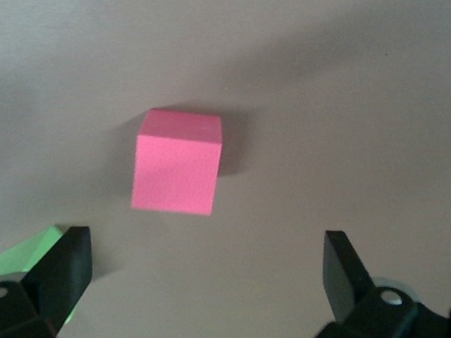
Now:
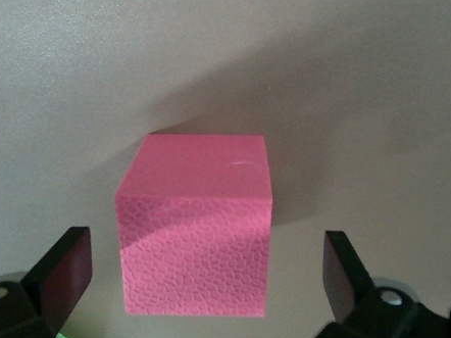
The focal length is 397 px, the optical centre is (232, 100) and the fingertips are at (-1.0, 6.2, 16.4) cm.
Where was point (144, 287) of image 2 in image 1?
[146, 189]
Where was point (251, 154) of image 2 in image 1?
[212, 125]
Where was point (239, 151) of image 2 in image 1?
[205, 123]
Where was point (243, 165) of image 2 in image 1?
[207, 129]
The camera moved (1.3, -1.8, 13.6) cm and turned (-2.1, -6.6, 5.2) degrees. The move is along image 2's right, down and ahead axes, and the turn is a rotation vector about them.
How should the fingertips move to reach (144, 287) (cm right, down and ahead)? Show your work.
Same point in image 1: (146, 189)
Lens distortion: small
With the camera's turn undone = (146, 189) rotated by (2.1, 6.6, -5.2) degrees = (201, 178)
Parallax in y = 178 − 287 = -109 px
Pixels from centre = 178 − 100 = 78 px
Depth = (focal length × move down − pixels from centre × move ahead) ÷ parallax = (397 × (-1.8) − 78 × 13.6) ÷ (-109) = (-714.6 − 1060.8) ÷ (-109) = -1775.4 ÷ (-109) = 16.3 cm
Right of the camera = (x − centre x) × depth ÷ focal length = (144 − 232) × 16.3 ÷ 397 = -3.6 cm
Down from the camera = (y − centre y) × depth ÷ focal length = (287 − 100) × 16.3 ÷ 397 = 7.7 cm
From the fingertips = (right, down, depth) − fingertips = (-3.6, 7.7, 16.3) − (-1.0, 6.2, 16.4) = (-2.6, 1.5, -0.1) cm
Would the fingertips close on that exact spot? maybe
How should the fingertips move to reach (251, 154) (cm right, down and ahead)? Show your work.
Same point in image 1: (212, 125)
Lens distortion: small
With the camera's turn undone = (212, 125) rotated by (2.1, 6.6, -5.2) degrees = (259, 110)
Parallax in y = 110 − 154 = -44 px
Pixels from centre = 110 − 100 = 10 px
Depth = (focal length × move down − pixels from centre × move ahead) ÷ parallax = (397 × (-1.8) − 10 × 13.6) ÷ (-44) = (-714.6 − 136) ÷ (-44) = -850.6 ÷ (-44) = 19.3 cm
Right of the camera = (x − centre x) × depth ÷ focal length = (251 − 232) × 19.3 ÷ 397 = 0.9 cm
Down from the camera = (y − centre y) × depth ÷ focal length = (154 − 100) × 19.3 ÷ 397 = 2.6 cm
From the fingertips = (right, down, depth) − fingertips = (0.9, 2.6, 19.3) − (-1.0, 6.2, 16.4) = (1.9, -3.6, 2.9) cm
Would the fingertips close on that exact spot? no
